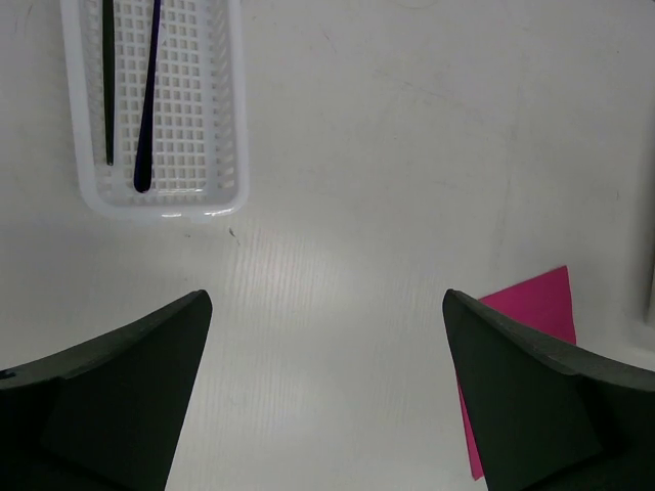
Prompt: Please estimate how far the slim glossy dark-purple spoon at column 146, row 114 lies ahead of the gripper tips along its pointing axis.
Response: About 6.9in, forward only.

Prompt: Please estimate how far the slim dark fork at column 110, row 92 lies ahead of the gripper tips along its pointing axis.
Response: About 7.0in, forward only.

Prompt: Side of the slim dark fork at column 110, row 92 with respect to the end effector: left or right?
Response: Left.

Prompt: Left/right offset of the slim glossy dark-purple spoon at column 146, row 114 with respect to the end effector?
Response: Close to 5.1in left.

